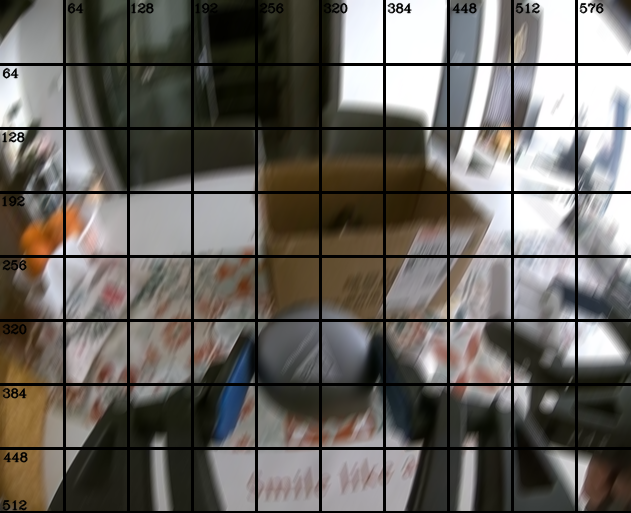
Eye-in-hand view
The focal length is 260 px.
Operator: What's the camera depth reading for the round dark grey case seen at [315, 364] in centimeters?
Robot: 9.7
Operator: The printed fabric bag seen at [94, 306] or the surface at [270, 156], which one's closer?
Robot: printed fabric bag seen at [94, 306]
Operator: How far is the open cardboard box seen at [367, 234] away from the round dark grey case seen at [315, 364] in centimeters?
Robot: 13.1
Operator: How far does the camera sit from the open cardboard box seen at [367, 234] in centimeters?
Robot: 20.5
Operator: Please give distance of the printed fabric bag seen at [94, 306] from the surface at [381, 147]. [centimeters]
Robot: 86.0
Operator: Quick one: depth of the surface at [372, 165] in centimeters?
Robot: 32.1
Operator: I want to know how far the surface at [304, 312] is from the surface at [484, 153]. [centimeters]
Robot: 287.3
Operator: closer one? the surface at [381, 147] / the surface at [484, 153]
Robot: surface at [381, 147]
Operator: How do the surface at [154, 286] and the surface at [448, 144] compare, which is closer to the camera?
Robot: surface at [154, 286]
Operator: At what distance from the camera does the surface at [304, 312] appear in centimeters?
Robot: 11.1
